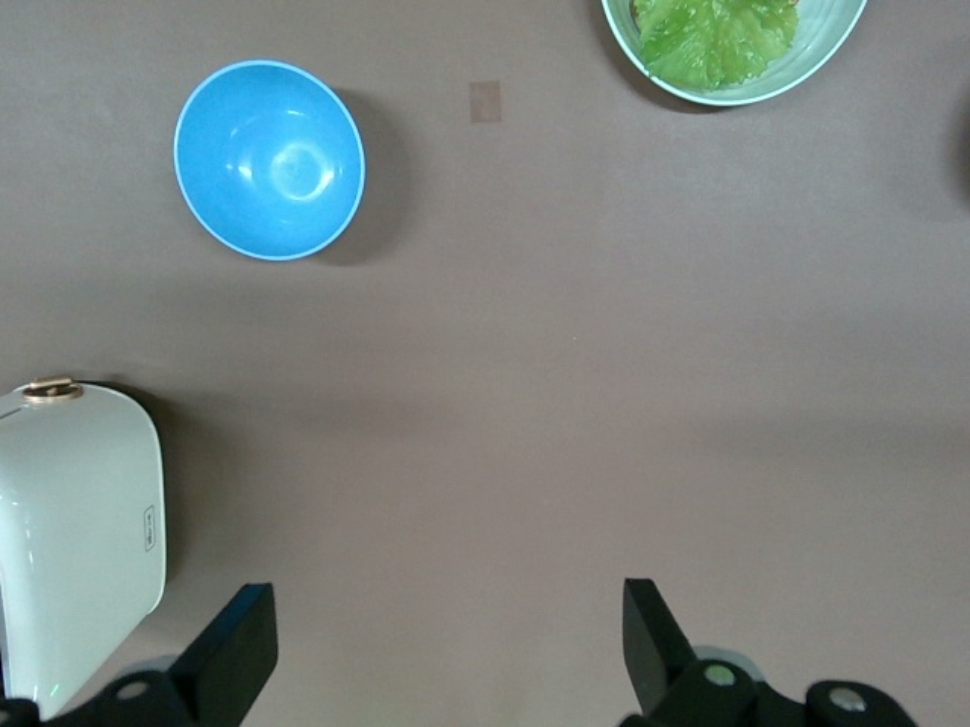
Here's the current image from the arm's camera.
> Along the viewing direction, how far away is the white appliance at column 76, row 530, in cm?
41.3
> How far do I shift left or right to line up with the white appliance at column 76, row 530, in cm?
left by 28.3
